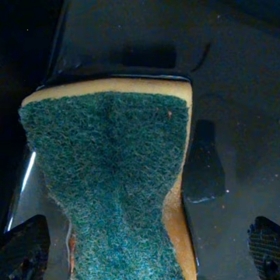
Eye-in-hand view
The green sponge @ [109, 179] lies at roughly 8.6 cm from the camera.
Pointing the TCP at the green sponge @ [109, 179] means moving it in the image up.
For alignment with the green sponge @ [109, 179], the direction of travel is left.
